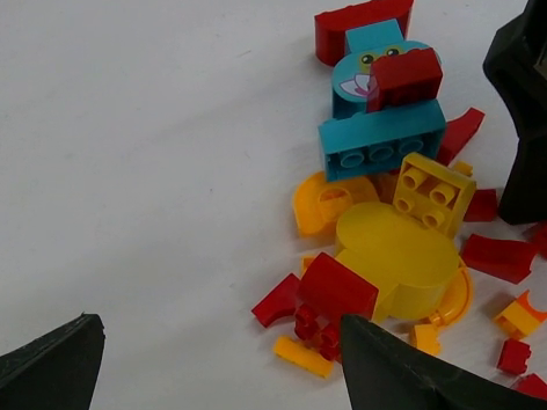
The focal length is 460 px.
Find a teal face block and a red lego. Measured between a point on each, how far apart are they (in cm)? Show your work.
Teal face block: pixel (369, 143), depth: about 23.5 cm
Red lego: pixel (505, 261), depth: about 23.4 cm
Offset across the image: about 9.4 cm
Depth offset = 23.5 - 23.4 = 0.1 cm
Total distance = sqrt(offset across the image^2 + depth offset^2) = sqrt(9.4^2 + 0.1^2) = 9.4 cm
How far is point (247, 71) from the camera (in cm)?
32.6
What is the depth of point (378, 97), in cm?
23.2
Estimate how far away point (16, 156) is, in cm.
34.2
